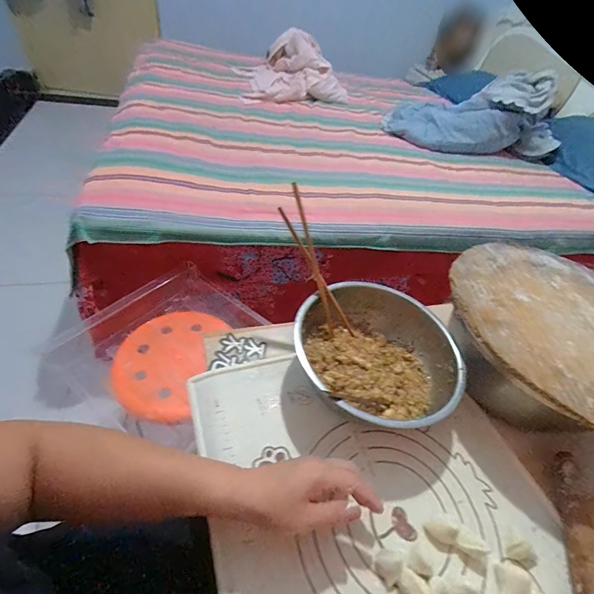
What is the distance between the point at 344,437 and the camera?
1.411 ft

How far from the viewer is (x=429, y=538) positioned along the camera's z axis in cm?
36.9

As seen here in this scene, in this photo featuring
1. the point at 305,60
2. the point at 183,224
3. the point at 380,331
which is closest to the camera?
the point at 380,331

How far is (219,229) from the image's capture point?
79.9 centimetres

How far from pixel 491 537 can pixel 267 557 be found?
10.12 inches

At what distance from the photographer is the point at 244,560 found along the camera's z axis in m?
0.321

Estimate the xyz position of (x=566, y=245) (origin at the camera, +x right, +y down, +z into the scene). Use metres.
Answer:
(0.908, -0.172, 1.115)

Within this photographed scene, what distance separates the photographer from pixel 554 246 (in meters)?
1.115

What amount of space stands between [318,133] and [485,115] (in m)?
0.691

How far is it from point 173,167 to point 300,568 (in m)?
0.886

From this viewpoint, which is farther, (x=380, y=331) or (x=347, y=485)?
(x=380, y=331)

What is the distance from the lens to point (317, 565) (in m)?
0.333

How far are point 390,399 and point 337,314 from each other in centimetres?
14.7

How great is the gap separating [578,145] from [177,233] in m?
1.729

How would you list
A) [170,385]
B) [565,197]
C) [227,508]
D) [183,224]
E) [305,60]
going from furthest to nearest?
[305,60], [565,197], [183,224], [170,385], [227,508]

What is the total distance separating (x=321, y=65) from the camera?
150.6 centimetres

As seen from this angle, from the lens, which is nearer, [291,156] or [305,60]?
[291,156]

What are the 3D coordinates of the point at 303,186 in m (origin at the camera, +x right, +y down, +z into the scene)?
(0.019, -0.318, 0.955)

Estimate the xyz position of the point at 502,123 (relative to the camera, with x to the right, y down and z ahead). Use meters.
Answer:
(0.850, -0.716, 1.371)

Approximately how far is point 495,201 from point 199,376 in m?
1.192

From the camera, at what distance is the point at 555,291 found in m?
0.520

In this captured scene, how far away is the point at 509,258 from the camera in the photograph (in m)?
0.566

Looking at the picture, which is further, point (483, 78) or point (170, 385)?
point (483, 78)
